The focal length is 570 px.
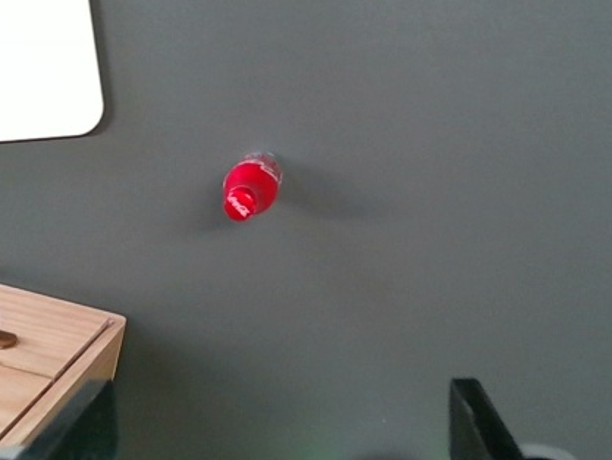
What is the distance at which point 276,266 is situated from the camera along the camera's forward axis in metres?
0.674

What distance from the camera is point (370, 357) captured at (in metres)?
0.703

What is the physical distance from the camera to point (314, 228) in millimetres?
663

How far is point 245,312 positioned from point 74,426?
569 mm

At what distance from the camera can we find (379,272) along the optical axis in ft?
2.221

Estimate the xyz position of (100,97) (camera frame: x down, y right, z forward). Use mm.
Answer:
(-148, -229, 624)

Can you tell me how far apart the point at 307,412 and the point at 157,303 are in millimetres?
230

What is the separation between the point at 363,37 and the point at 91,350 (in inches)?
17.30

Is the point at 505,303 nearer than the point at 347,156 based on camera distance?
No

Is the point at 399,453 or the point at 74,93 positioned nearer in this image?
the point at 74,93

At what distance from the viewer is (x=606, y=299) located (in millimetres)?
687

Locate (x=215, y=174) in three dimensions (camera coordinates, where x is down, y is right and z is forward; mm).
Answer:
(-65, -104, 647)

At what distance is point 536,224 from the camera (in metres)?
0.664

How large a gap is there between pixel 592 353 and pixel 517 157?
0.268m

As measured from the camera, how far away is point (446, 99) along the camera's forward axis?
628 millimetres

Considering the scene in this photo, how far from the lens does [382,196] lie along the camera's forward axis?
2.147ft

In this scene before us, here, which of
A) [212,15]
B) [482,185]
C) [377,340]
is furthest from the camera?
[377,340]

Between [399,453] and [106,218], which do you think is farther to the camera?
[399,453]

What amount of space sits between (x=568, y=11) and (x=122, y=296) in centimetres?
60.7

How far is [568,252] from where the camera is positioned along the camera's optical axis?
2.206 ft

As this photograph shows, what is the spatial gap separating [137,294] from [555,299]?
0.504 metres

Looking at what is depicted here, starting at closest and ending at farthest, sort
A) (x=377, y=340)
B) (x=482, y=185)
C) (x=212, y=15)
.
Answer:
(x=212, y=15) → (x=482, y=185) → (x=377, y=340)

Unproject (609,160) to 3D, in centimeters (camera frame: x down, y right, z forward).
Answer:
(-8.0, 35.3, 64.6)
